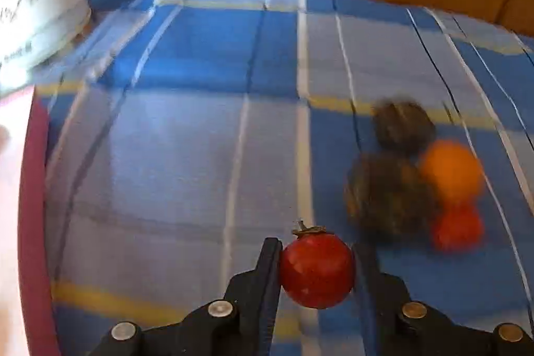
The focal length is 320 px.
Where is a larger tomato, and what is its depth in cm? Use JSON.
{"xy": [316, 270], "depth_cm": 10.4}
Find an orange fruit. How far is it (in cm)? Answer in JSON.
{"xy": [452, 172], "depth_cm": 17.2}
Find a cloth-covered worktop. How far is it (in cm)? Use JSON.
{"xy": [213, 61], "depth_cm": 24.5}
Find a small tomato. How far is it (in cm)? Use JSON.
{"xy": [456, 228], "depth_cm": 16.0}
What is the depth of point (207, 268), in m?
0.143
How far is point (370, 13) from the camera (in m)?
0.345
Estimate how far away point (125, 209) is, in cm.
15.2
